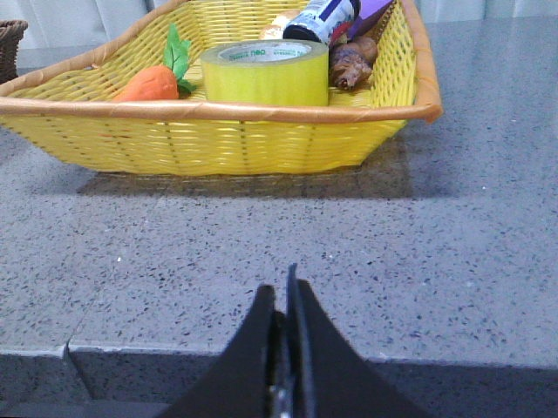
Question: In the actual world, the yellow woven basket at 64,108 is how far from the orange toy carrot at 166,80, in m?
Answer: 0.156 m

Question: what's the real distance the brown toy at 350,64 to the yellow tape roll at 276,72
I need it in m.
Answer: 0.111 m

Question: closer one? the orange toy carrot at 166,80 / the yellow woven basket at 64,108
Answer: the yellow woven basket

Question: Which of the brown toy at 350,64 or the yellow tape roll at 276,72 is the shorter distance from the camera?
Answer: the yellow tape roll

